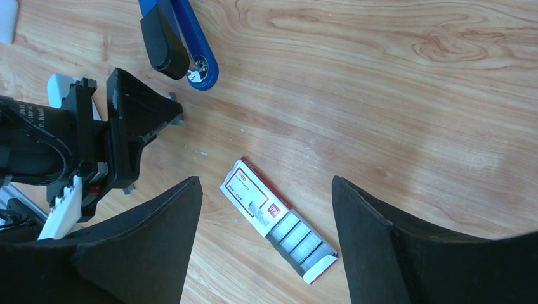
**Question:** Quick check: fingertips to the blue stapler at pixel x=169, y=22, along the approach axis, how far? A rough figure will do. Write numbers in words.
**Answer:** Seventeen centimetres

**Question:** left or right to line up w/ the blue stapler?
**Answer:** Left

